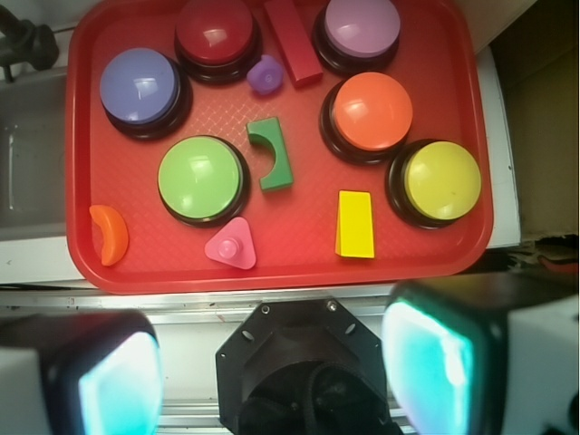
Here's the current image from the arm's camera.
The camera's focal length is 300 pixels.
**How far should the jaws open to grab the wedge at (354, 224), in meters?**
0.034 m

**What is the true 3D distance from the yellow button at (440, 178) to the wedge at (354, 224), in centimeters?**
8.4 cm

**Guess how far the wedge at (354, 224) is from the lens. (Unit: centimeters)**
27.3 cm

